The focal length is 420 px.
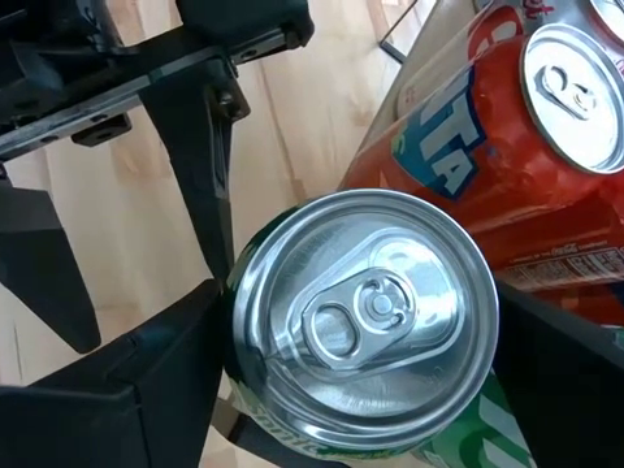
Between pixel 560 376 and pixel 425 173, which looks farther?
pixel 425 173

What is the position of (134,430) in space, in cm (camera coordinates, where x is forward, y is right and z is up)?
(6.3, -2.6, -2.9)

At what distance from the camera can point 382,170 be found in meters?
0.189

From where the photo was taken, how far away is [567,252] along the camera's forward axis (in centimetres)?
17.9

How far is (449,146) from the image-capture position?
5.88 inches

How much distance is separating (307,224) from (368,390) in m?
0.037

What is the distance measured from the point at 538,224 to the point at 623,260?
0.034m

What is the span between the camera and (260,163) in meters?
0.381

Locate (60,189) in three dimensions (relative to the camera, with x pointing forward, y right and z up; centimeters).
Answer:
(31.6, -18.5, 3.3)

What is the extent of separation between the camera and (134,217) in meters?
0.331

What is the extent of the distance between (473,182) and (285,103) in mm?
288

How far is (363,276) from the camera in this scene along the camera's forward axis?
9.0 cm

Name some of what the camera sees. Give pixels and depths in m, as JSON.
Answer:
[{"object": "green can", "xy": [360, 312], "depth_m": 0.087}]

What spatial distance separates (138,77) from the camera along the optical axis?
0.496 ft

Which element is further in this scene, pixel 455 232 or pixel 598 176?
pixel 598 176

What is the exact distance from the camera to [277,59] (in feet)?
1.347

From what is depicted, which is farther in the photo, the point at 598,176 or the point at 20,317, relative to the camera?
the point at 20,317

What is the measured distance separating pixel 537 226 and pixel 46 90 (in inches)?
7.75
